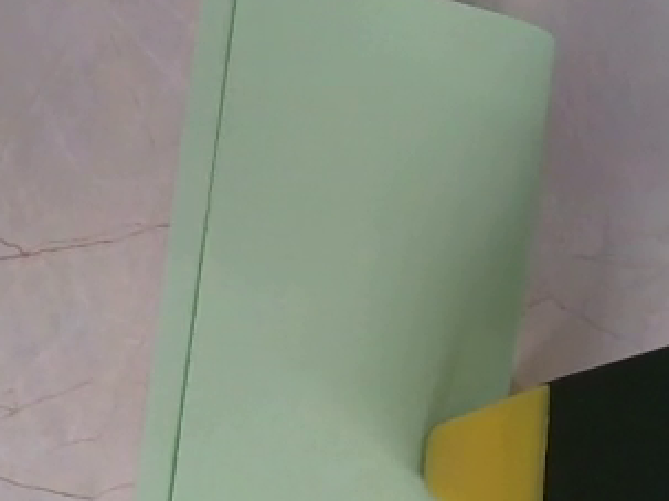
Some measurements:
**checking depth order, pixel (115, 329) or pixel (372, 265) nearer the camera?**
pixel (115, 329)

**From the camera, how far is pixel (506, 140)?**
23.0 centimeters

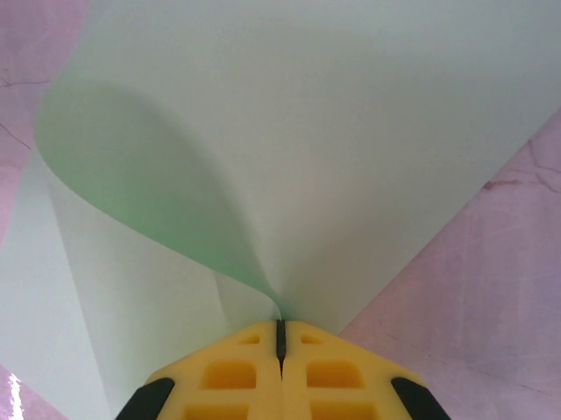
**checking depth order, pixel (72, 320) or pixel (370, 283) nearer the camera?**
pixel (370, 283)

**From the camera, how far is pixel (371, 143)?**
7.6 centimeters

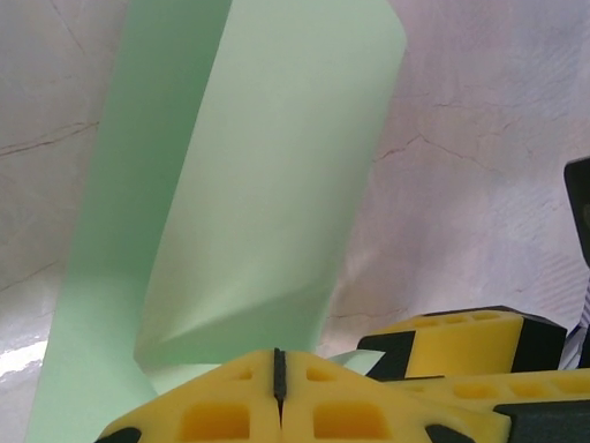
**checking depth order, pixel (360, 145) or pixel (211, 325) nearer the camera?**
pixel (211, 325)

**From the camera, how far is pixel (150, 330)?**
12.4 centimeters

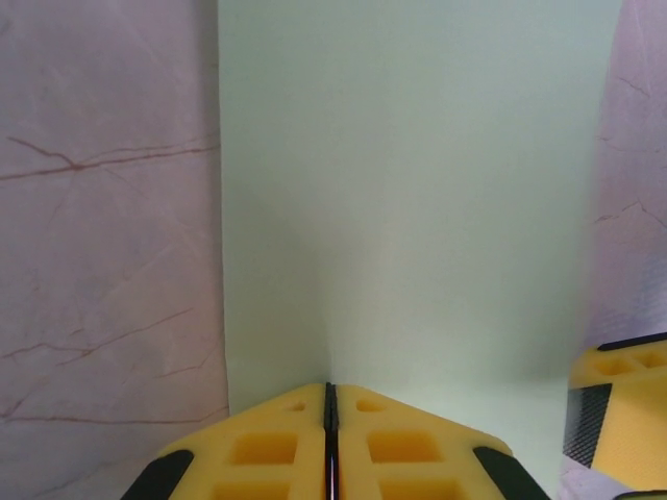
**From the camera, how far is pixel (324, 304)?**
8.6 centimeters

